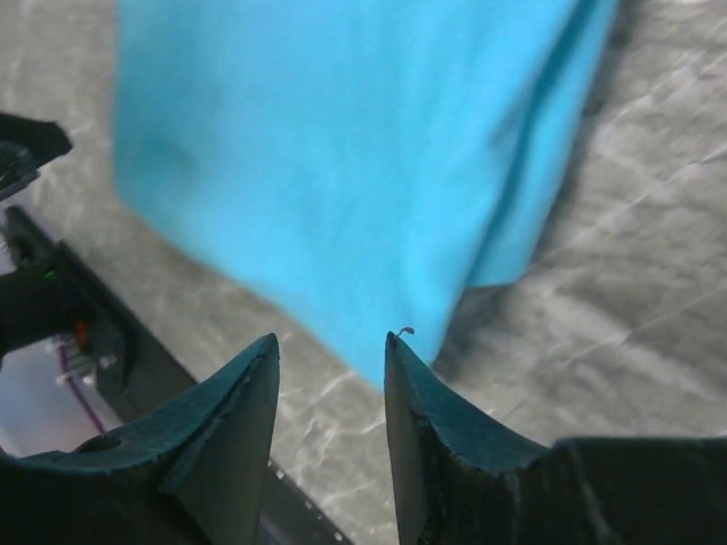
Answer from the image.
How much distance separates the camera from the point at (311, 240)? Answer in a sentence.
The distance between the lens and the point at (311, 240) is 8.6 in.
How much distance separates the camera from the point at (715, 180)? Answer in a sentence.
The distance between the lens and the point at (715, 180) is 5.9 in.
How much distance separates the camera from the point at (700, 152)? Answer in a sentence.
The distance between the lens and the point at (700, 152) is 5.9 in.
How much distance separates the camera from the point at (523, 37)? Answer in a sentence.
The distance between the lens and the point at (523, 37) is 5.8 in.
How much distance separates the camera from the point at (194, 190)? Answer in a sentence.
The distance between the lens and the point at (194, 190) is 10.0 in.
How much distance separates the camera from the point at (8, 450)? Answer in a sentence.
The distance between the lens and the point at (8, 450) is 32.0 in.
